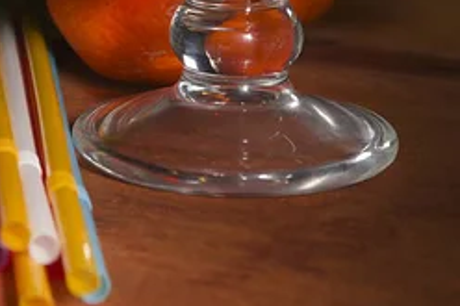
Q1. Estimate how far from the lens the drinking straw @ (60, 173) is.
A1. approximately 50.6cm

